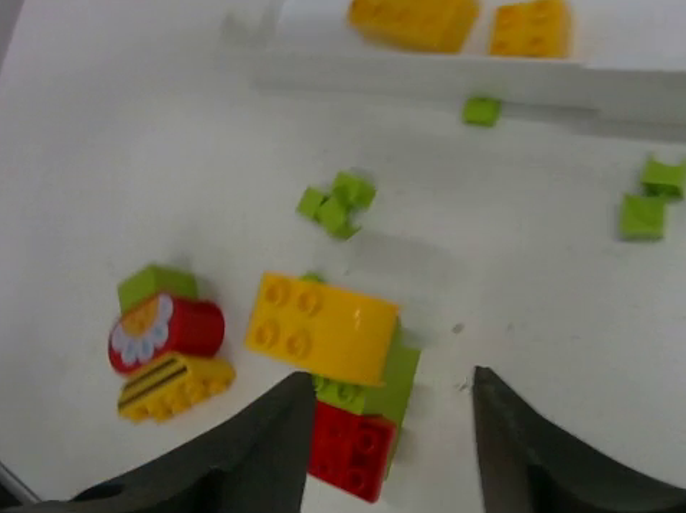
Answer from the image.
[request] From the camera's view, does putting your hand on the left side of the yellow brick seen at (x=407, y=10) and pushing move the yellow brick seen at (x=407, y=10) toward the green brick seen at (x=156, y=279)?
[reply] no
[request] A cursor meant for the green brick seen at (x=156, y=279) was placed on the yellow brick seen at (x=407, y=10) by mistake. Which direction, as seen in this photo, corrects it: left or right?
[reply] left
